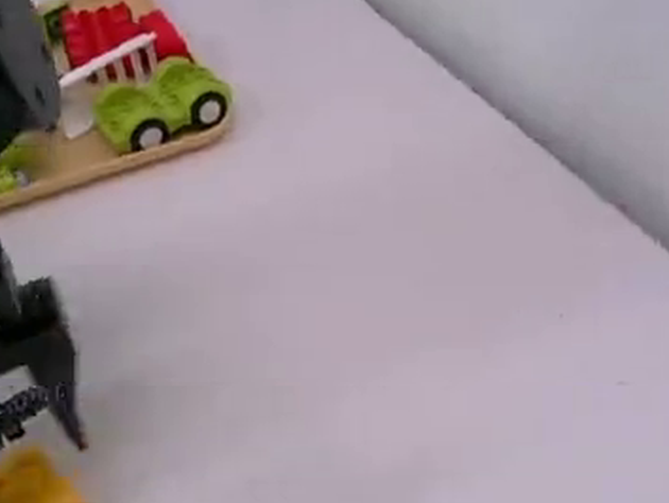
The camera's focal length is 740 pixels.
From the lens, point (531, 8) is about 543 mm away.
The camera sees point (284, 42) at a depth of 651 mm.
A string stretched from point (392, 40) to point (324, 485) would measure 420 mm.
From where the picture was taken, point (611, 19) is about 483 mm away.
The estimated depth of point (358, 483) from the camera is 347 mm.
